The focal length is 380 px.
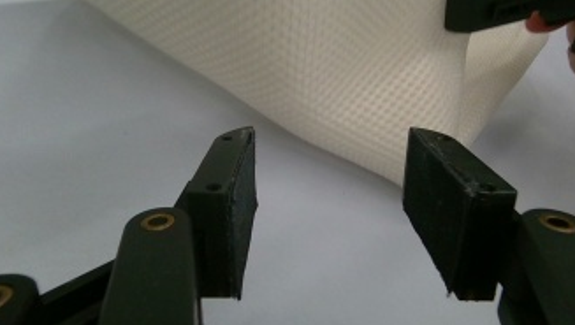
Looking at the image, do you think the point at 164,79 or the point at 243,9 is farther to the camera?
the point at 164,79

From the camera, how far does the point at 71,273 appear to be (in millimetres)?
152

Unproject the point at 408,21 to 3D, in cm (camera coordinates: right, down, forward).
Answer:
(5.6, -6.5, 17.4)

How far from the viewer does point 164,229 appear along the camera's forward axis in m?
0.070

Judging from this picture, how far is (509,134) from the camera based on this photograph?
0.981 feet

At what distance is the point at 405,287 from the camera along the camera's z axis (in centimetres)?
20.6

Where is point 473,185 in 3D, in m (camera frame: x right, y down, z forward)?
(0.037, 0.004, 0.074)

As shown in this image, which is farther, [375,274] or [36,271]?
[375,274]

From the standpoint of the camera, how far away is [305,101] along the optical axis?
180 millimetres

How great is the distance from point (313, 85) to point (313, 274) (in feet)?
0.302

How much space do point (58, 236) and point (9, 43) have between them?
3.87 inches

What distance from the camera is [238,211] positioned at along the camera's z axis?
0.277ft

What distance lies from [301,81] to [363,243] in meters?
0.094

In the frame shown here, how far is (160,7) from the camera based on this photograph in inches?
6.22

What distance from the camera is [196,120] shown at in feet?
0.656

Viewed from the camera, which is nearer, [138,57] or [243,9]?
[243,9]

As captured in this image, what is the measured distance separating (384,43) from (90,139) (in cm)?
14.3

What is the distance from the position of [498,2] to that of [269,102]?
112 mm

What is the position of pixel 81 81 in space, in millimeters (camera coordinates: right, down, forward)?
(-100, -39, 186)

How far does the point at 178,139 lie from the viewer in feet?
0.630

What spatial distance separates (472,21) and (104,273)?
177 mm
